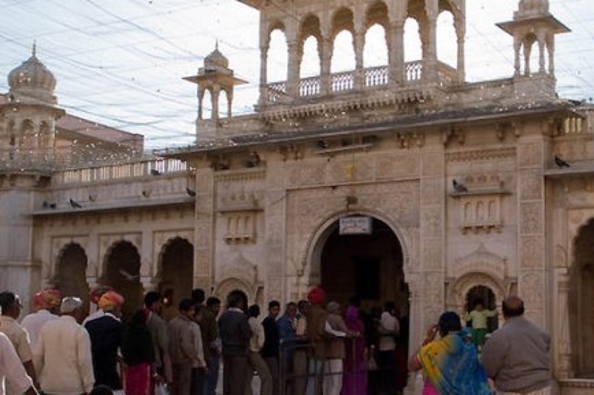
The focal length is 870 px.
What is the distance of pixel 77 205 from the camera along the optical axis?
21408 mm

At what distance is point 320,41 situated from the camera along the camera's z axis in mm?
17864

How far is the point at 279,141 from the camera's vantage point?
1683cm

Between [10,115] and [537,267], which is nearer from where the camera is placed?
[537,267]

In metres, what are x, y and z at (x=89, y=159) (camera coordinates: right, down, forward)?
(-5.23, -0.96, 22.16)

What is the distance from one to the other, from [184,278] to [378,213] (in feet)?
27.0

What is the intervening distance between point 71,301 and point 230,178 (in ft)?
32.4

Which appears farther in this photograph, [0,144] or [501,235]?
[0,144]

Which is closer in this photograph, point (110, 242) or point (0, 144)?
point (110, 242)

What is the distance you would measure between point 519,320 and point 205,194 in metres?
11.9

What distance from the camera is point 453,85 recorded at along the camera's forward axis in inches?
626

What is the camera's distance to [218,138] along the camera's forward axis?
18.3m

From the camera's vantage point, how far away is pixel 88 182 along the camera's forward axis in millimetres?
21657

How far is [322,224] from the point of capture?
16753mm

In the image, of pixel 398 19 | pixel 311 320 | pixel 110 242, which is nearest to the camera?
pixel 311 320

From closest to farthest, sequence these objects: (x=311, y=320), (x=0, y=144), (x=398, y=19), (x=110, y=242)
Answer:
(x=311, y=320) < (x=398, y=19) < (x=110, y=242) < (x=0, y=144)

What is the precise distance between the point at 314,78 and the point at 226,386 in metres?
6.93

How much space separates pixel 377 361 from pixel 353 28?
657 centimetres

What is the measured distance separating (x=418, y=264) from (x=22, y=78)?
12556mm

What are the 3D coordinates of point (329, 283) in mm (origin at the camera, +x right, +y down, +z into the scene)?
(744, 1989, 20083)

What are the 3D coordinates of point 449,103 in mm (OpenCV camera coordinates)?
(2762, -1706, 15825)

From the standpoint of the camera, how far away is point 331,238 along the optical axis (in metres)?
19.5

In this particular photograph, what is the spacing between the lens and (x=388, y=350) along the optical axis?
15.6 metres
